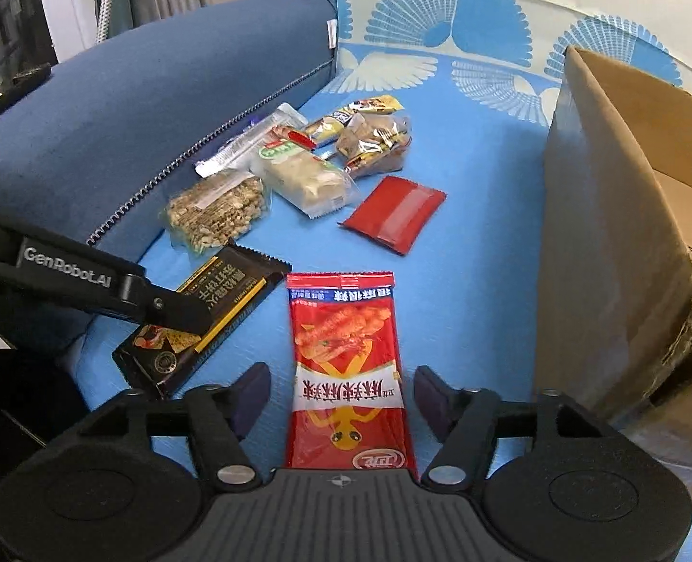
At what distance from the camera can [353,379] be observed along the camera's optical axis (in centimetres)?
17.6

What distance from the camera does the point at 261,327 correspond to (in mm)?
213

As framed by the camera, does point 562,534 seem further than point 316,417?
No

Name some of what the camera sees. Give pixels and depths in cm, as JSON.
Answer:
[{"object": "red spicy-snack packet", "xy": [347, 373], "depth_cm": 17.8}]

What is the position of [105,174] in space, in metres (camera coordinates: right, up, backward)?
(-0.186, 0.083, -0.223)

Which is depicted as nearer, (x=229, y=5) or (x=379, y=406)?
(x=379, y=406)

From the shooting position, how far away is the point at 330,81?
531mm

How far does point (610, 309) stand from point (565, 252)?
9.0cm

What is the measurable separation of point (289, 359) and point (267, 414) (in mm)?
35

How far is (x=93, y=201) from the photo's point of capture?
21.7cm

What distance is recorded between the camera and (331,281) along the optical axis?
22.1 cm

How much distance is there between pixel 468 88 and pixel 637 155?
1.506 ft

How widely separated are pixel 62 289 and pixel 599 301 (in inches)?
7.40

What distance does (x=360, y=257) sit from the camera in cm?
24.9

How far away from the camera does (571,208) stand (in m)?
0.18

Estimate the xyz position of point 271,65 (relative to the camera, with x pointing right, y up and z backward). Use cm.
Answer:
(-9.2, 26.9, -38.2)

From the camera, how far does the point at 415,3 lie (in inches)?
17.68

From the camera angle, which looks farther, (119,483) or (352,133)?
(352,133)
